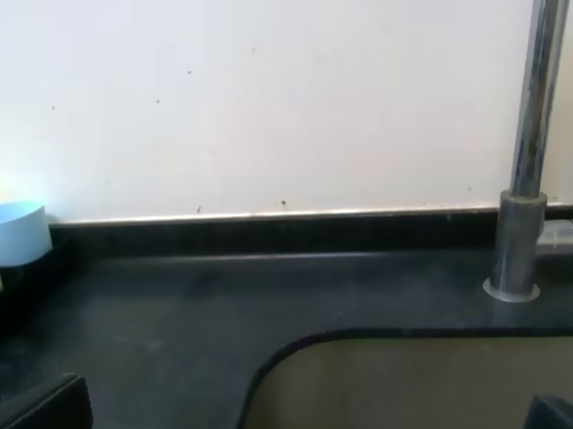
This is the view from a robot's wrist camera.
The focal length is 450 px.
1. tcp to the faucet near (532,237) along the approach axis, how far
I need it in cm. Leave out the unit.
26.8
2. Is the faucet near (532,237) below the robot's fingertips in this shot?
no
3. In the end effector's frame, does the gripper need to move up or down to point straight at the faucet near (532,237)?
down
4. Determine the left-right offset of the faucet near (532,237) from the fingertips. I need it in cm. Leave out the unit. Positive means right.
18.6
